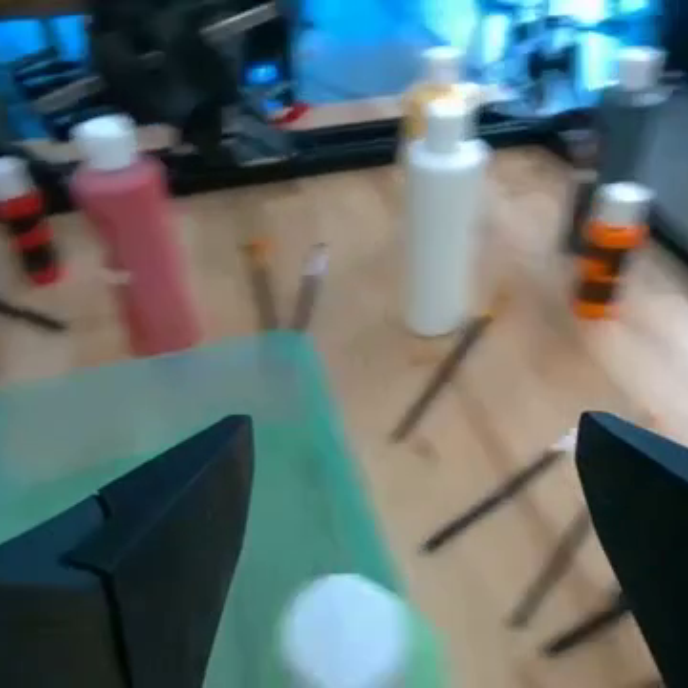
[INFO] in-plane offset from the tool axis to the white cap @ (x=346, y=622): 0.02m left / 0.05m down
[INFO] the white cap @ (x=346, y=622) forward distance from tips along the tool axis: 0.01m
